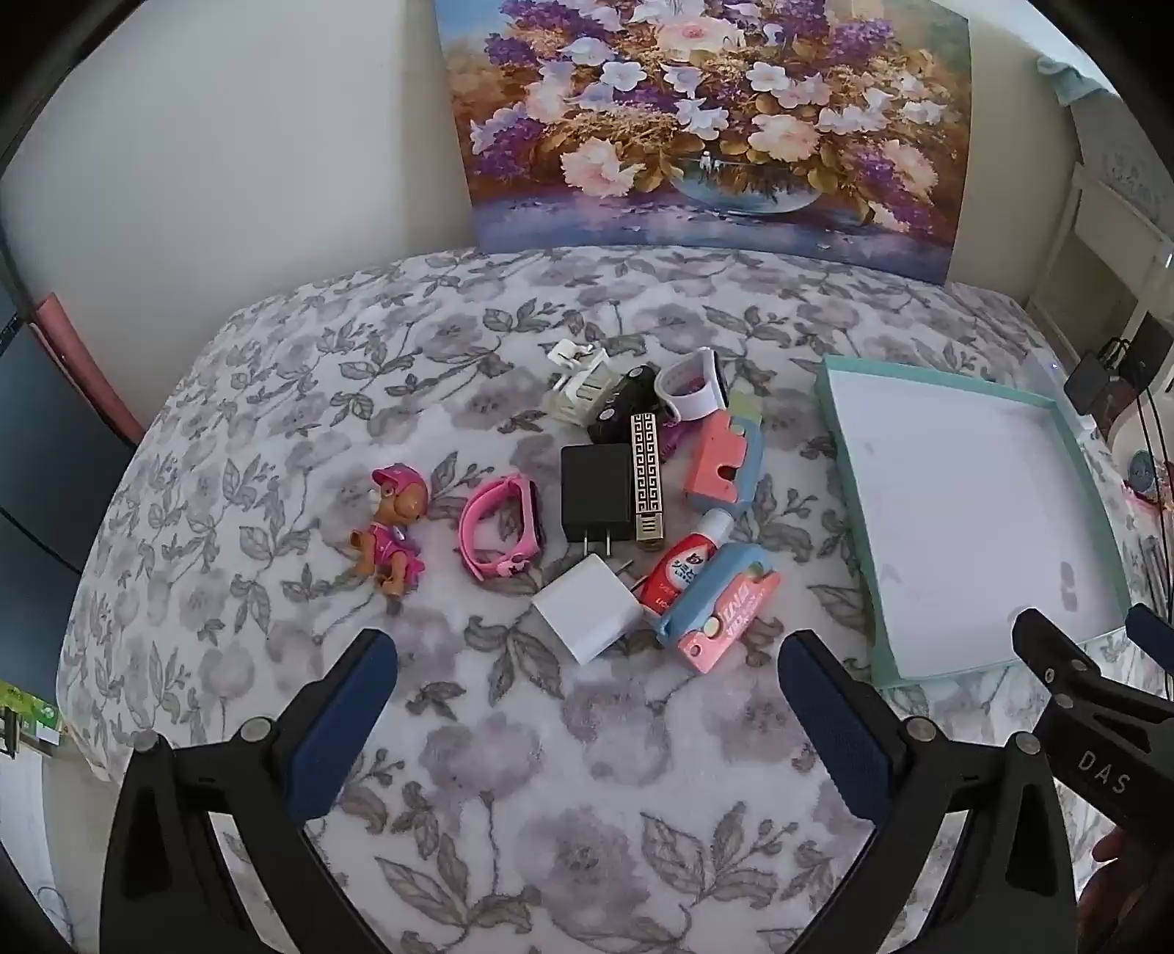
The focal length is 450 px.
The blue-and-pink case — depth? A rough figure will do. ~8 inches
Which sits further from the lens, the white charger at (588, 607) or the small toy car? the small toy car
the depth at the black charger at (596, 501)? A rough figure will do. ~10 inches
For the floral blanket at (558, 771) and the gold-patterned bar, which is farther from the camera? the gold-patterned bar
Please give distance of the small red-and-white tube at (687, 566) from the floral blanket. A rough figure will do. ~5 inches
